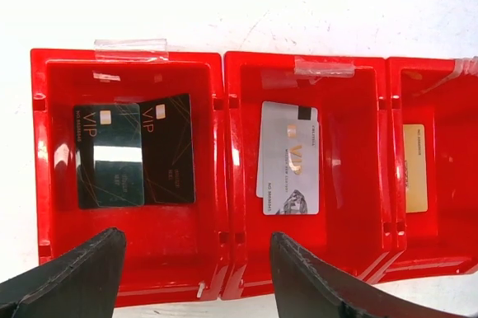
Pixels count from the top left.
After a horizontal flip of this frame, like a selfie preview, where would the gold card at (414, 131) appear: left or right?
[a] left
[b] right
a

Which side of centre would the gold card at (414, 131) appear on in a copy of this photo wrongly mirrored left-to-right twice, right or left?
[a] right
[b] left
a

